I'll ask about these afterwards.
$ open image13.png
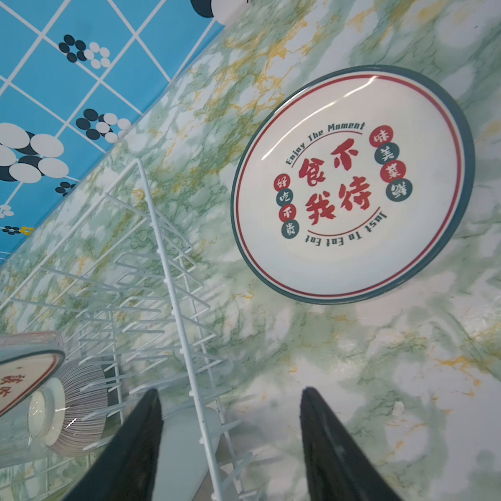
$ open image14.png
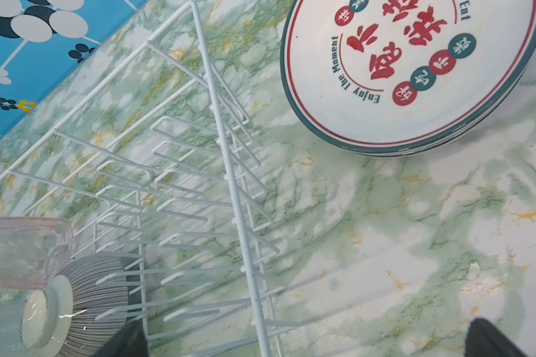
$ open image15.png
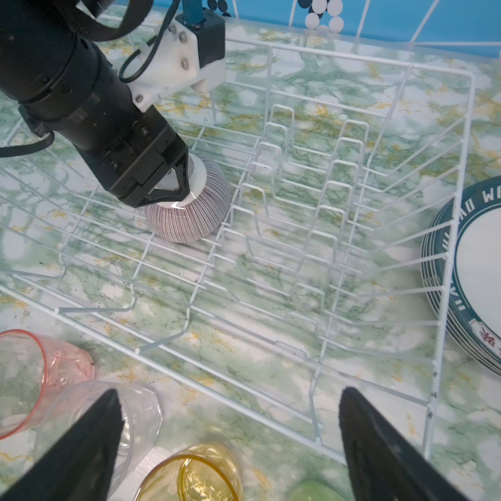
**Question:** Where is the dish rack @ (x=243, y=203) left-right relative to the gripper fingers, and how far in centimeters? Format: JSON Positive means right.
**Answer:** {"right_cm": 2.3}

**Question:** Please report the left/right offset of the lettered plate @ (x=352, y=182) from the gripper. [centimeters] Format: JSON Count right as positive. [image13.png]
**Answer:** {"right_cm": 10.9}

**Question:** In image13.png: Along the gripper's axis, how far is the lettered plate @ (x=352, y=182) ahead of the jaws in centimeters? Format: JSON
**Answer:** {"value_cm": 17.8}

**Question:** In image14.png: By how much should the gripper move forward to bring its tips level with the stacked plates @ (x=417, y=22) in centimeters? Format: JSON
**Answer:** {"value_cm": 22.2}

